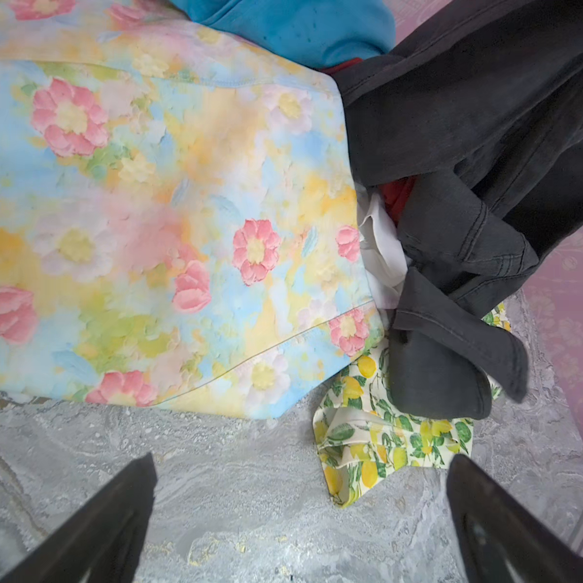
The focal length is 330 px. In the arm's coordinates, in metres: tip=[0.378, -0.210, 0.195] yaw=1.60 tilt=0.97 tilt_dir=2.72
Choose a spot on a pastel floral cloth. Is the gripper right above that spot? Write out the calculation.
Pastel floral cloth: at (98, 199)
Where the gripper would land: (163, 446)
Error right in the picture ≈ -0.071 m
Error up in the picture ≈ 0.149 m
Picture right, in the arm's axes = (cos(yaw), sin(yaw)) = (cos(1.60), sin(1.60)) = (-0.029, 1.000)
Picture up, in the arm's axes = (-sin(yaw), cos(yaw)) = (-1.000, -0.029)
Move = error right × picture right + error up × picture up = -0.071 × (-0.029, 1.000) + 0.149 × (-1.000, -0.029) = (-0.147, -0.075) m
Goal = tip + move = (0.378, -0.210) + (-0.147, -0.075) = (0.231, -0.285) m
Length of the move = √((-0.147)² + (-0.075)²) = 0.165 m
Lined up (within 0.02 m)? 0.165 ≥ 0.02, so no
